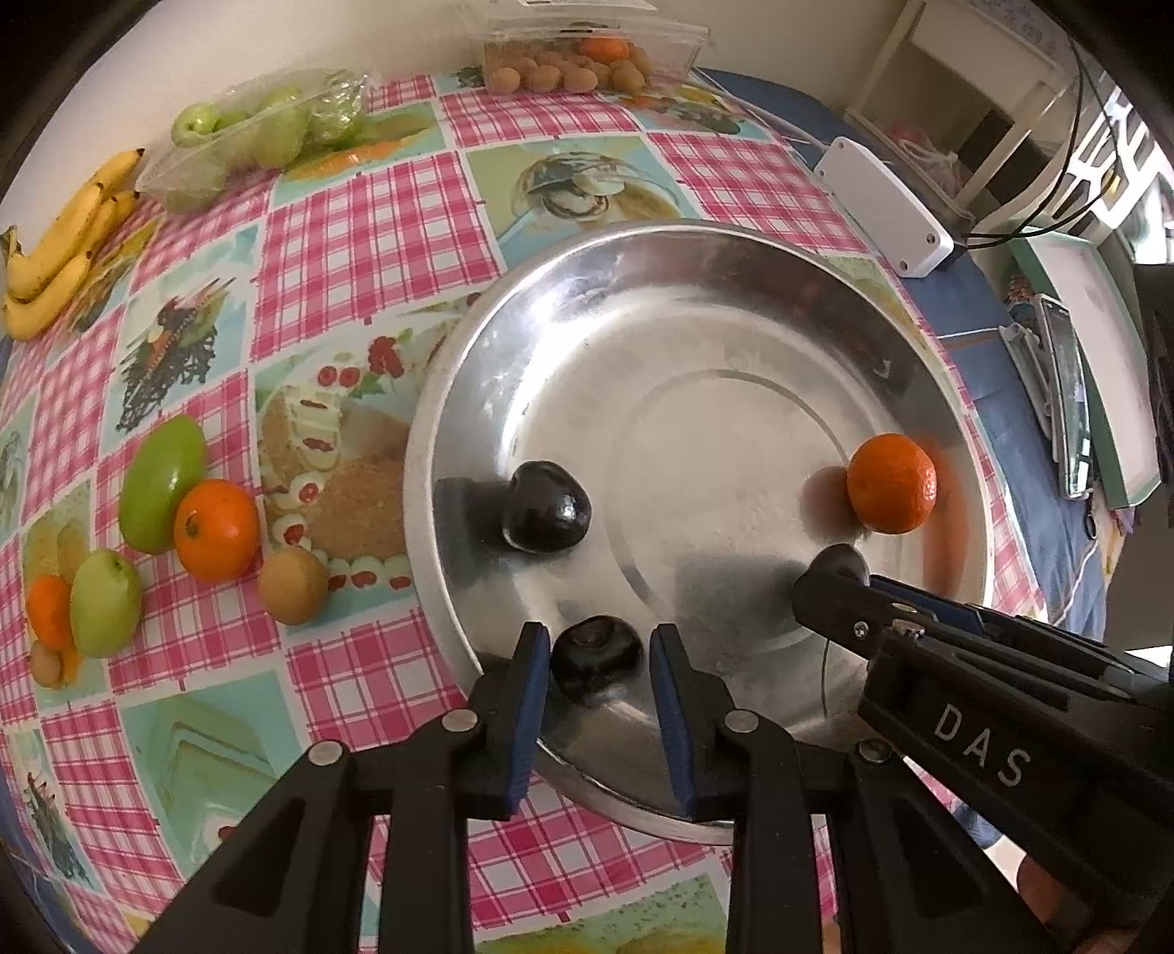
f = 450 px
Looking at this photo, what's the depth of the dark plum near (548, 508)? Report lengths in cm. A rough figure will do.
~13 cm

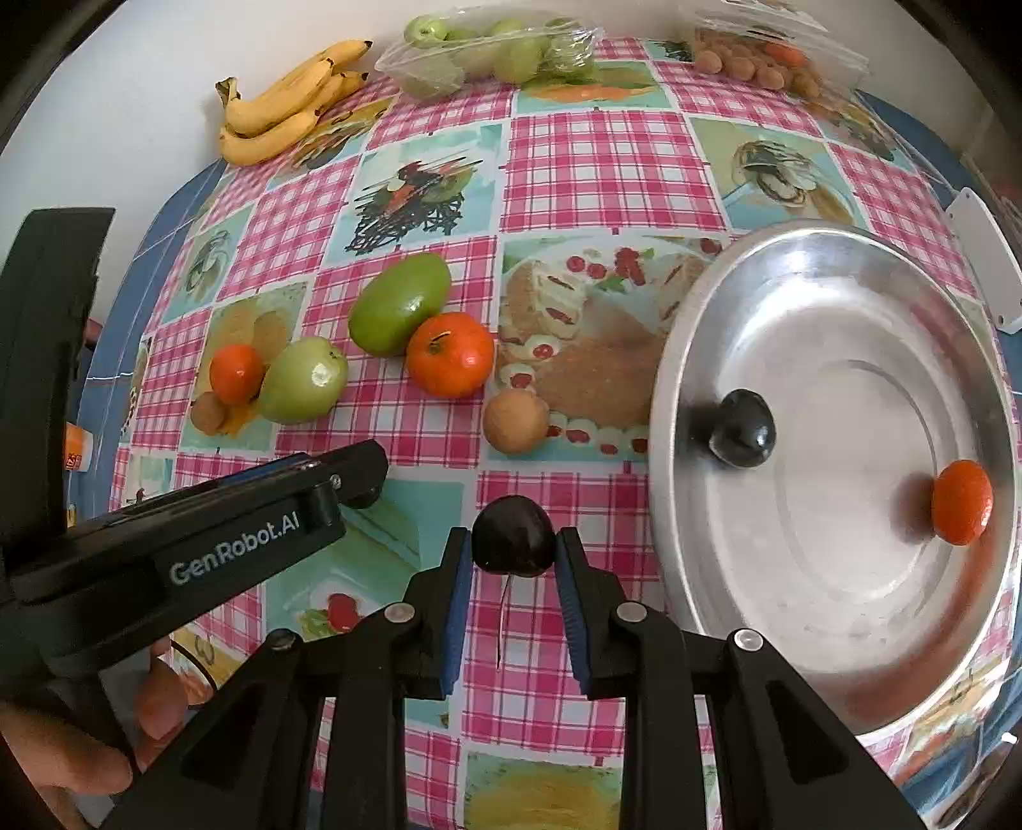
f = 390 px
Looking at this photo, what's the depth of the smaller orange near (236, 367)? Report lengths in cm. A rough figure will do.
~18 cm

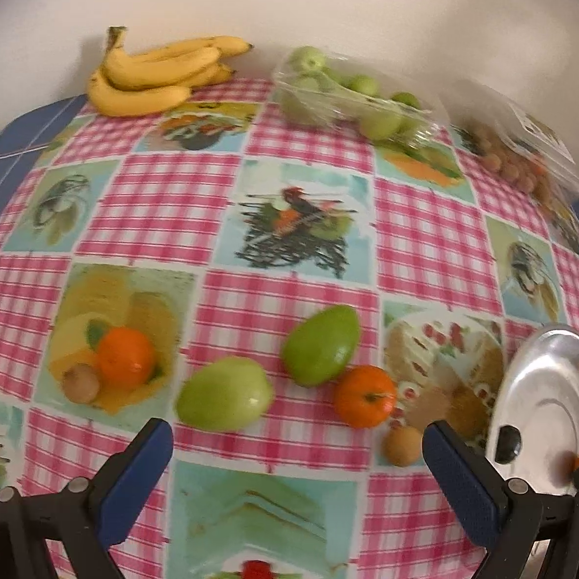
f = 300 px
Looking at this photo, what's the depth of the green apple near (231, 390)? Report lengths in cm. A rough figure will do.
~15 cm

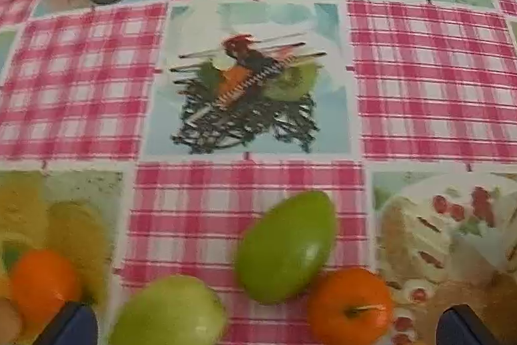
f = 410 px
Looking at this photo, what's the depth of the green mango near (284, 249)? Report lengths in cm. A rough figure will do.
~17 cm

